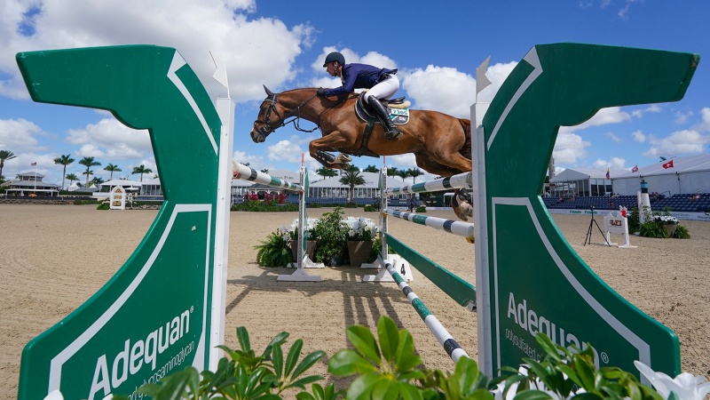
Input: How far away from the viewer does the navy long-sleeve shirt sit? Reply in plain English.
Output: The scene depth at the navy long-sleeve shirt is 4.73m.
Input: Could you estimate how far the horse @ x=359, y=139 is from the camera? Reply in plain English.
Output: The horse @ x=359, y=139 is at a depth of 4.58m.
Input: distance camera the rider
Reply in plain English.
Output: The z-distance from the camera to the rider is 4.75m.
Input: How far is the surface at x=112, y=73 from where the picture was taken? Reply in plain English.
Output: Seen from the camera, the surface at x=112, y=73 lies at a depth of 1.62m.
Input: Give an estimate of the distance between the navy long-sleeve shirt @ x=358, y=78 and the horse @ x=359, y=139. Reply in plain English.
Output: The distance from the navy long-sleeve shirt @ x=358, y=78 to the horse @ x=359, y=139 is 0.73m.
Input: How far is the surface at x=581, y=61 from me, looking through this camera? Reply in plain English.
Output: As far as I can tell, the surface at x=581, y=61 is 1.60m from the camera.
